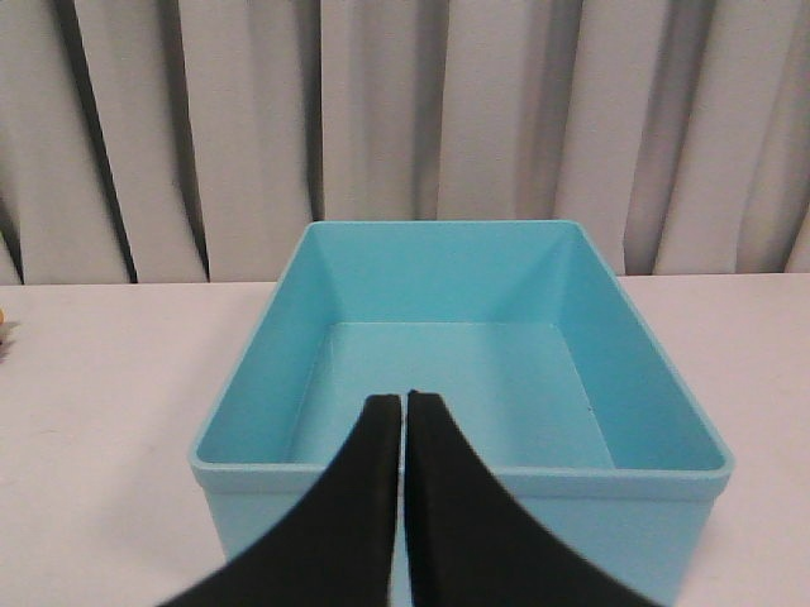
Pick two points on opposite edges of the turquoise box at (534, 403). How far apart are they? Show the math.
Actual size ~ 24.5 cm
Edges: (233, 372), (710, 422)
Size in pixels = sqrt((710 - 233)**2 + (422 - 372)**2) = 480 px
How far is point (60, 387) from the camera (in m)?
0.515
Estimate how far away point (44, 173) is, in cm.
61.9
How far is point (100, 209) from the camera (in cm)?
65.1
